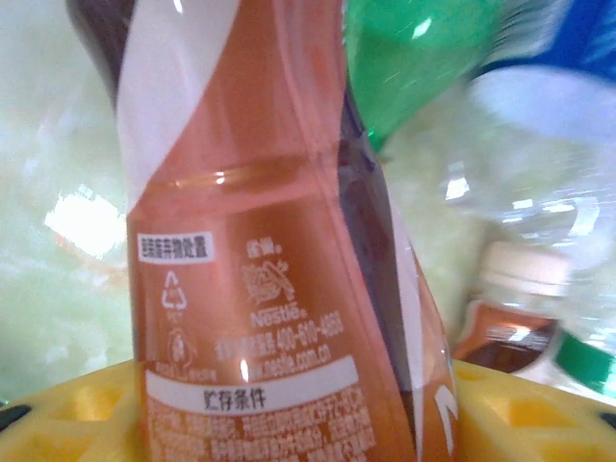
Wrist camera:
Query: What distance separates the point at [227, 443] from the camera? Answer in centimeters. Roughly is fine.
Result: approximately 5 cm
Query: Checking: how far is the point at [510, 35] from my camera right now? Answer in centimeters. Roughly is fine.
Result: approximately 12 cm
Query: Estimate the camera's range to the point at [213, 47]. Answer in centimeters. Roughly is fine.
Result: approximately 5 cm
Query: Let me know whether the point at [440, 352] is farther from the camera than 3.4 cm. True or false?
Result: true
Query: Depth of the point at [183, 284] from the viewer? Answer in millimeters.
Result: approximately 51 mm
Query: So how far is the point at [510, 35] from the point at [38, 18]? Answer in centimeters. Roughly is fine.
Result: approximately 16 cm
